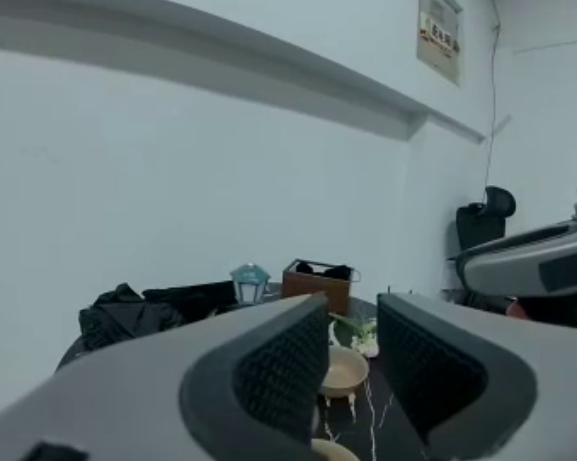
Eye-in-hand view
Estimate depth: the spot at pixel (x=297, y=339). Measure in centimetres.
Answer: It's about 9.6 cm away.
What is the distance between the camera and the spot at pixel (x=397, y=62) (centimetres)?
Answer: The camera is 81.5 cm from the spot at pixel (x=397, y=62).
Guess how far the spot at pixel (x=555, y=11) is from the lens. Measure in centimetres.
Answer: Approximately 67.4 cm.
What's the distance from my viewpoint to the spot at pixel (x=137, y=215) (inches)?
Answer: Its depth is about 28.6 in.
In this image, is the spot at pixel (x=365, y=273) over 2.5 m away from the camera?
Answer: no
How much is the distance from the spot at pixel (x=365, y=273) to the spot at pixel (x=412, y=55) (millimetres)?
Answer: ~1037 mm
